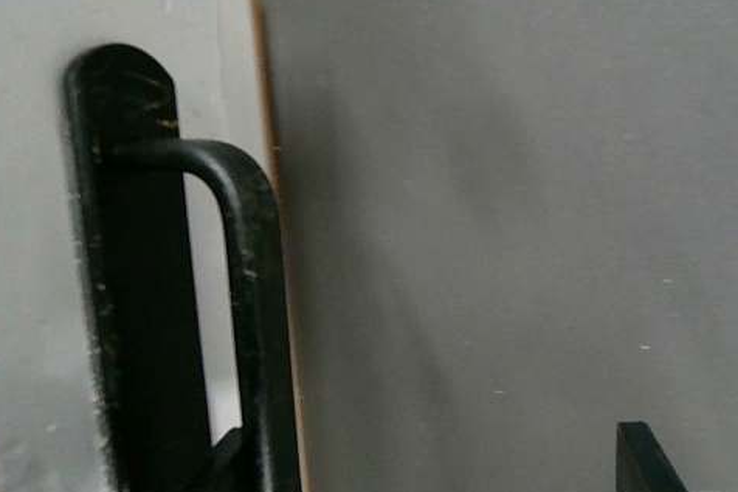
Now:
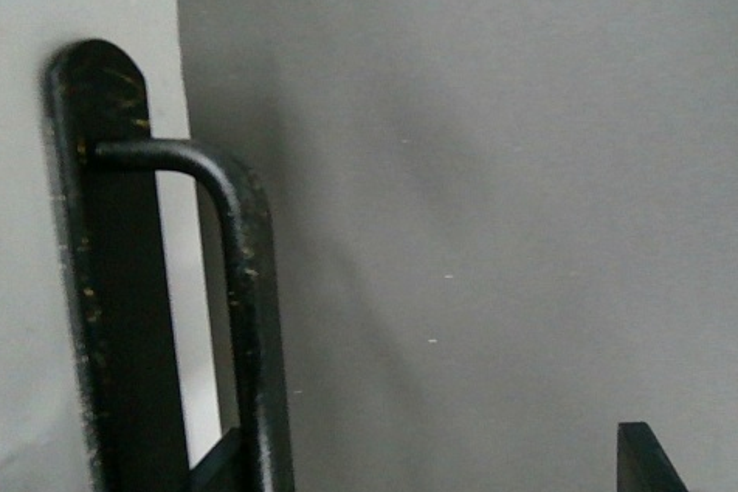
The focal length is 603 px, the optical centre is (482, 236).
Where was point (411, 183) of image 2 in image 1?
[632, 183]
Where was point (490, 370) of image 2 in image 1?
[707, 383]
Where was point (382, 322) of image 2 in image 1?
[591, 326]
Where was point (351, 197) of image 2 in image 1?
[566, 196]
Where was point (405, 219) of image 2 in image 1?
[623, 220]
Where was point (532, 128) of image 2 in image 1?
out of view
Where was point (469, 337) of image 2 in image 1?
[685, 347]
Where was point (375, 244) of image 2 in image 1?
[590, 245]
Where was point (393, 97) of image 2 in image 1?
[618, 92]
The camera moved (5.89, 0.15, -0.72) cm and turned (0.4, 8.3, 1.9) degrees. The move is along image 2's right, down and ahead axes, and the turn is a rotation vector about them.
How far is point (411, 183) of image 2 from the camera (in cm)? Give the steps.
Match in image 1: (632, 183)
Lens distortion: small
With the camera's turn undone = (632, 183) rotated by (-0.4, -8.3, -1.9) degrees = (540, 185)
Parallax in x = 540 - 411 = 129 px
Pixels from centre = 540 - 482 = 58 px
Depth = (focal length · move right - pixels from centre · move ahead) / parallax = (603 · 5.89 - 58 · (-0.72)) / 129 = (3551.67 - (-41.76)) / 129 = 3593.43 / 129 = 27.9 cm
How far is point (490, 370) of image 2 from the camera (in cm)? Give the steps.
Match in image 1: (707, 383)
Lens distortion: small
With the camera's turn undone = (707, 383) rotated by (-0.4, -8.3, -1.9) degrees = (617, 375)
Parallax in x = 617 - 490 = 127 px
Pixels from centre = 617 - 482 = 135 px
Depth = (focal length · move right - pixels from centre · move ahead) / parallax = (603 · 5.89 - 135 · (-0.72)) / 127 = (3551.67 - (-97.2)) / 127 = 3648.87 / 127 = 28.7 cm
